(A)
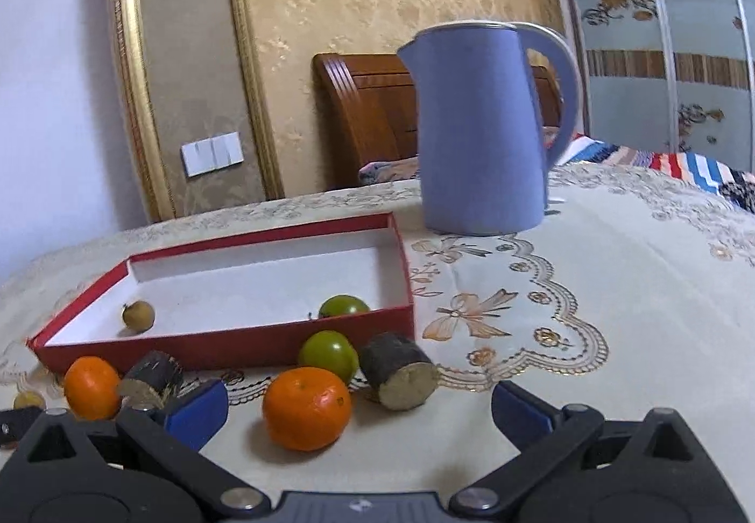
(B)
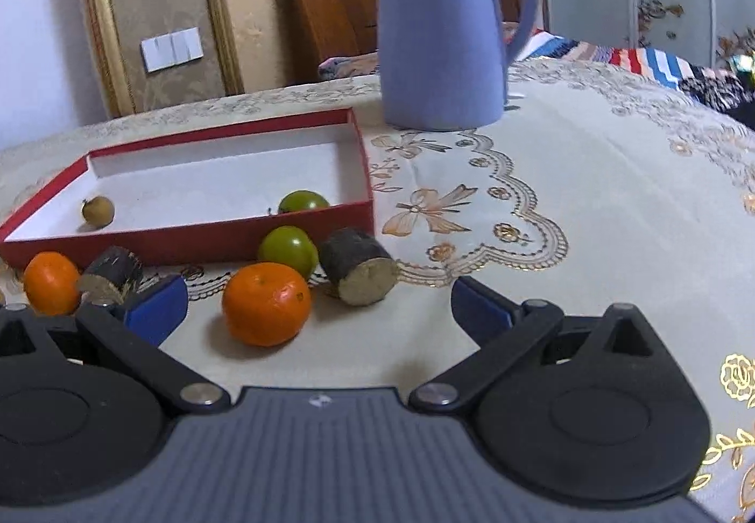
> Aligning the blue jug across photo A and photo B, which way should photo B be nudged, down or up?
down
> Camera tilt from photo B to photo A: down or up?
up
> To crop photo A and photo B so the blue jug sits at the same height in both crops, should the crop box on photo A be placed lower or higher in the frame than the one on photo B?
lower
